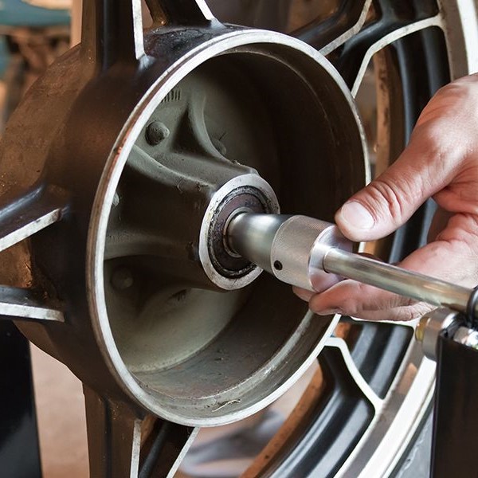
**What's the camera's distance to the spot at (170, 269) (cm)? Just the number.**
62.4

**Along the viewing direction, how far away is the knurled metal grip (cm)? Just the number.**
55.9

**How much distance separates the camera from the tool handle (cm)? Just the number.**
52.1

**I want the one farther from the camera, the spot at (413, 101) or the metal tool near (330, 260).**
spot at (413, 101)

**Judging from the image, how far is the tool handle near (396, 280) from the knurled metal grip near (306, 252) (cm)? Just the number.**
5.8

**I'm wondering how far the metal tool near (330, 260) is from the spot at (170, 269). Give it in cm. Just the number.**
11.1

